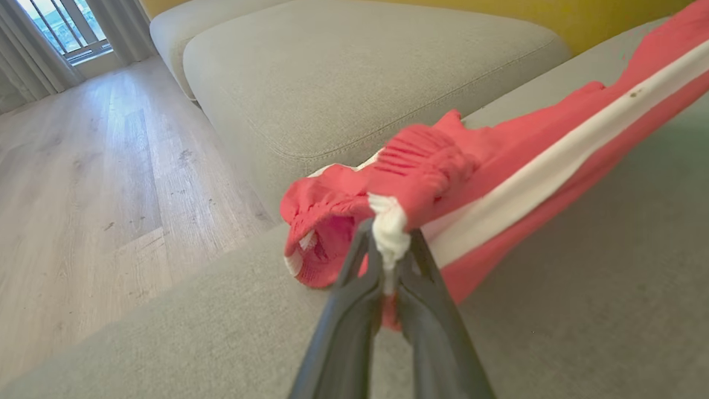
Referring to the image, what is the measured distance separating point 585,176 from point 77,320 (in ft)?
3.428

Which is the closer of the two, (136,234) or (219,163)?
(136,234)

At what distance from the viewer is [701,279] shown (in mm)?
165

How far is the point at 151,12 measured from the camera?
224.4 cm

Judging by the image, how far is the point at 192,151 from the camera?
4.560ft

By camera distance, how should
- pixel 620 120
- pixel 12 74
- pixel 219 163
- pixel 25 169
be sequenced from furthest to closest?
pixel 12 74, pixel 25 169, pixel 219 163, pixel 620 120

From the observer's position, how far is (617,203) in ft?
0.711

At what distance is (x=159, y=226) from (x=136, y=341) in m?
0.881

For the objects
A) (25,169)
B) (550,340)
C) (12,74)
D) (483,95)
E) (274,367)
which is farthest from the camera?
(12,74)

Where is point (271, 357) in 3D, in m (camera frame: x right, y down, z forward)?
(-0.046, 0.089, 0.207)

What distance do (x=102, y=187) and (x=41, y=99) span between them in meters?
2.129

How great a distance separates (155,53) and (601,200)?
349.5cm

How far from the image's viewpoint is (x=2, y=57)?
2.624 metres

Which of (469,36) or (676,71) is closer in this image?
(676,71)

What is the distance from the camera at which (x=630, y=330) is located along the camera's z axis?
6.23 inches

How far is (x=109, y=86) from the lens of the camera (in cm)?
255.9

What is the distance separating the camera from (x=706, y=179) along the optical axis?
210 millimetres

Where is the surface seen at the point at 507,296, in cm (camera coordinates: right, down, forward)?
(8.3, 5.3, 19.0)

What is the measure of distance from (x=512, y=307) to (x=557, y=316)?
0.022 metres

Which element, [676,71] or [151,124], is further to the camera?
[151,124]

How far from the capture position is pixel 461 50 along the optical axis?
0.568m

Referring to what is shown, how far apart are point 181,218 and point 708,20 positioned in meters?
1.121

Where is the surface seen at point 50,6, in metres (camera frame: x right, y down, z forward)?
(-2.229, -1.418, 2.753)
